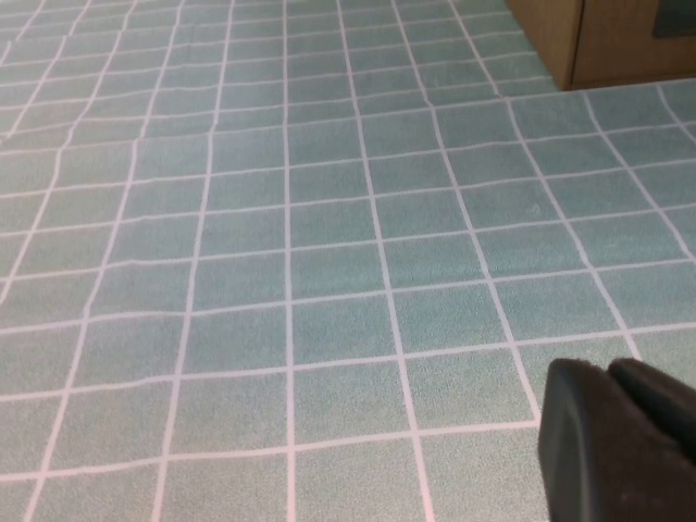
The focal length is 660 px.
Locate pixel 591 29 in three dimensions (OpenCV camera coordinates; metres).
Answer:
(0.154, -0.148, 0.411)

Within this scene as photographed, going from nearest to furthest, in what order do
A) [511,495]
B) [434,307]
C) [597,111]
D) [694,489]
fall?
1. [694,489]
2. [511,495]
3. [434,307]
4. [597,111]

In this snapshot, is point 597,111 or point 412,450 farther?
point 597,111

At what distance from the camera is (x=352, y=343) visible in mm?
288

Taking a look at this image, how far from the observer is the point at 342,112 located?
0.444 m

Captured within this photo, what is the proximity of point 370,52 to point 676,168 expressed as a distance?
0.801ft

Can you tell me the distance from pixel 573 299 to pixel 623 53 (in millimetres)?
208

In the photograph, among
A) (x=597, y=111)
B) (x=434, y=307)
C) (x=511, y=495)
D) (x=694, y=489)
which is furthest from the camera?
(x=597, y=111)

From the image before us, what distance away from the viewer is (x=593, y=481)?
0.252 feet

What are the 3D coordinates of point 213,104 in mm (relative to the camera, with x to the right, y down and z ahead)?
(-90, -116, 465)

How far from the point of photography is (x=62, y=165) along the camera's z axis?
16.43 inches

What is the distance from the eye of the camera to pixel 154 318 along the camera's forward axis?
1.012 ft

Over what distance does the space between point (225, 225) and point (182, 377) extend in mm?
106

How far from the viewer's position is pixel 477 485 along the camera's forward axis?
0.763ft

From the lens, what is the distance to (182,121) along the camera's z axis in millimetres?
451

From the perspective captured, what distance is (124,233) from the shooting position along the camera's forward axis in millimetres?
359

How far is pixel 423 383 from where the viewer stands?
0.880 ft

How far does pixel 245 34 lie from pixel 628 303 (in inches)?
15.58

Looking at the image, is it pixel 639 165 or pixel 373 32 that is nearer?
pixel 639 165

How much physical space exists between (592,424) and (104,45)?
563mm

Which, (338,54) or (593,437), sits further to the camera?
(338,54)

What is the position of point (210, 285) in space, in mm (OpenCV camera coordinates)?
(-64, 8, 323)

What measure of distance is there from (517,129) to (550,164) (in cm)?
4.3
